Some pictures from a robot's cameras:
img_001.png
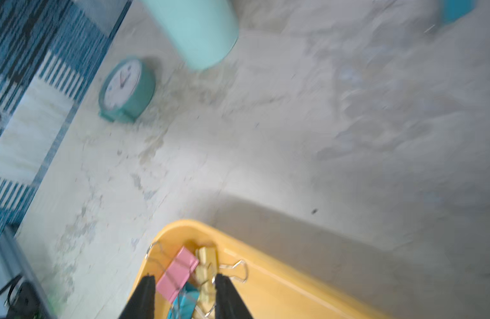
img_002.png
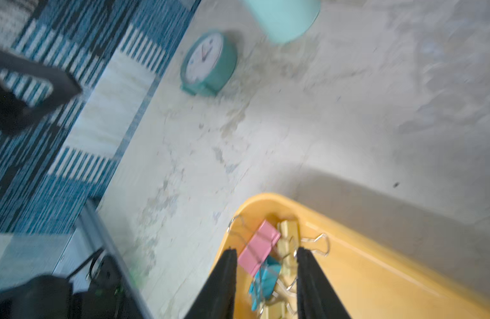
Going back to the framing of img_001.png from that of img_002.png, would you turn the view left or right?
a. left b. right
b
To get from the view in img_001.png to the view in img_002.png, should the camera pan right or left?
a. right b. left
b
